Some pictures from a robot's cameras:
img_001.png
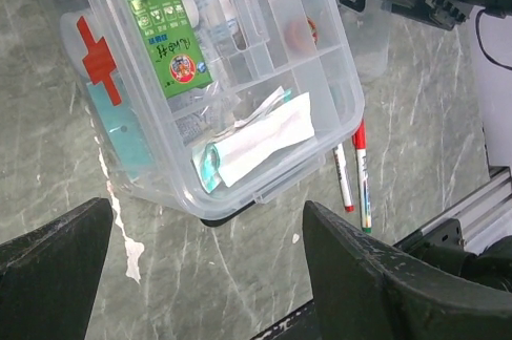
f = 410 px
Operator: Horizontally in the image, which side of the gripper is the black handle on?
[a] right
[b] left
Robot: [a]
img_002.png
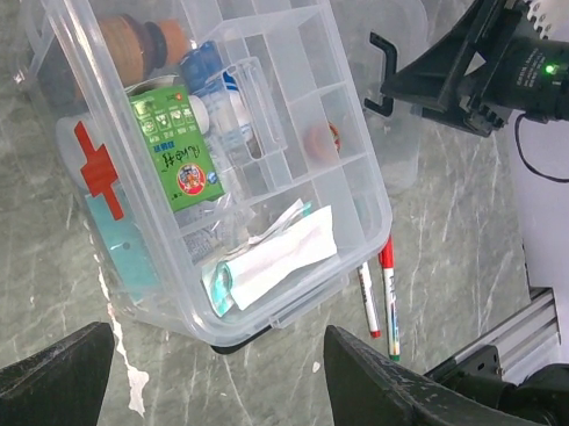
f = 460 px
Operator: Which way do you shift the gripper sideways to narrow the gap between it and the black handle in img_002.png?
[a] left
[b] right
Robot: [b]
